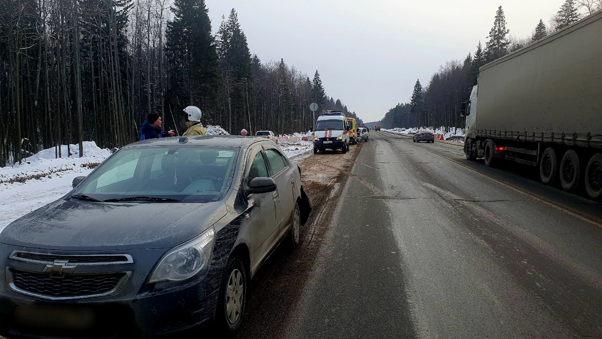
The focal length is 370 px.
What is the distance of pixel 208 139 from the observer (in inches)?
172

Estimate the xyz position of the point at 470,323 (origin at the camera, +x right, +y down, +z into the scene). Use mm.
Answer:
(1459, 1327, 3184)

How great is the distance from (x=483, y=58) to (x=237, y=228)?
70.4 metres

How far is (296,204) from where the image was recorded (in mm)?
5324

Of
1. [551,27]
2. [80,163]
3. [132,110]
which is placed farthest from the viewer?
[551,27]

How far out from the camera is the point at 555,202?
8.13 meters

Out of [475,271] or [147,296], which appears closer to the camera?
[147,296]

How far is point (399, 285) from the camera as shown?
3994 millimetres

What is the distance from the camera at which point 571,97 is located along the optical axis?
9047mm

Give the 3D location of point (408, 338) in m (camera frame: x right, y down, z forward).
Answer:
(0.86, 1.35, 2.96)

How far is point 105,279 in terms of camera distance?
7.61 ft

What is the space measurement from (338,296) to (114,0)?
35114 mm

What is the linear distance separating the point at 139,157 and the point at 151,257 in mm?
2000

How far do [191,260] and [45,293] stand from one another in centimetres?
89

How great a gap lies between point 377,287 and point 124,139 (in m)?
29.2

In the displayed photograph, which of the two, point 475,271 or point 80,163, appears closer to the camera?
point 475,271

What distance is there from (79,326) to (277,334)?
144cm

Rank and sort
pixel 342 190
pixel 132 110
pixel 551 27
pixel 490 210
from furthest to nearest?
pixel 551 27 → pixel 132 110 → pixel 342 190 → pixel 490 210

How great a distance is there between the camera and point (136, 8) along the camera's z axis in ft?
108

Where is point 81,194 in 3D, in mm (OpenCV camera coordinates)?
(-2062, 234, 3477)

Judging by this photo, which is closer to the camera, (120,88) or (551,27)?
(120,88)

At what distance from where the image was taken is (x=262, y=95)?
70.2 meters

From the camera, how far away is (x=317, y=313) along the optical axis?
3.39m
